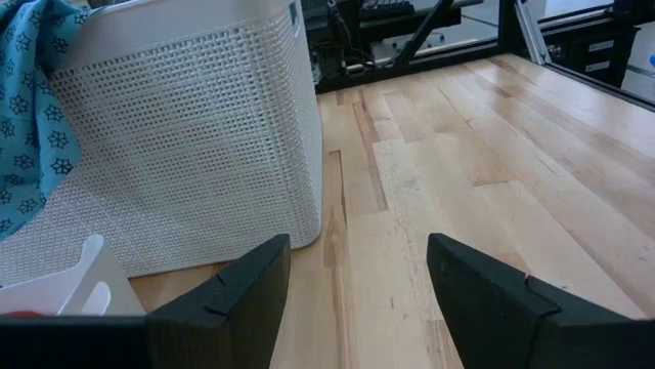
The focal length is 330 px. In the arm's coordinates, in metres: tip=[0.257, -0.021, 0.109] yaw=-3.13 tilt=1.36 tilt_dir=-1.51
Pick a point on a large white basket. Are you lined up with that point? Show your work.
Large white basket: pixel (195, 145)
Spot straight below the gripper: below the picture
Error right in the picture ≈ -0.121 m
Error up in the picture ≈ 0.152 m
Picture right, in the arm's axes = (cos(yaw), sin(yaw)) = (cos(-3.13), sin(-3.13)) = (-1.000, -0.012)
Picture up, in the arm's axes = (-sin(yaw), cos(yaw)) = (0.012, -1.000)
Move = error right × picture right + error up × picture up = -0.121 × (-1.000, -0.012) + 0.152 × (0.012, -1.000) = (0.123, -0.151) m
Target = tip + move = (0.257, -0.021) + (0.123, -0.151) = (0.380, -0.172) m
Length of the move = √(0.123² + (-0.151)²) = 0.195 m
Lined up (within 0.02 m)? 0.195 ≥ 0.02, so no
